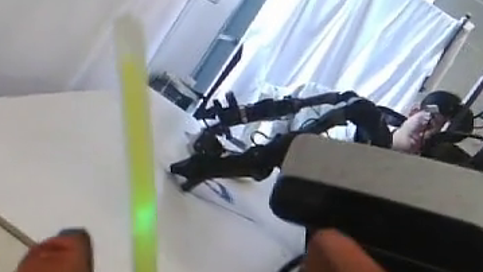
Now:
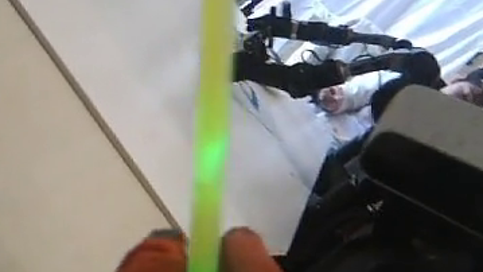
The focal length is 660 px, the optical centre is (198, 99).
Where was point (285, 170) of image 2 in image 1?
[277, 253]
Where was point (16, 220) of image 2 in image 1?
out of view
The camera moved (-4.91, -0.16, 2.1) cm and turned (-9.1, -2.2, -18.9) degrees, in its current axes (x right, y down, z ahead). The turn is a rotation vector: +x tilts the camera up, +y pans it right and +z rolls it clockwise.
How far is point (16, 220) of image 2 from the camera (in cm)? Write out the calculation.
Match in image 1: out of view, so can't triangulate
Depth ≈ 63.4 cm
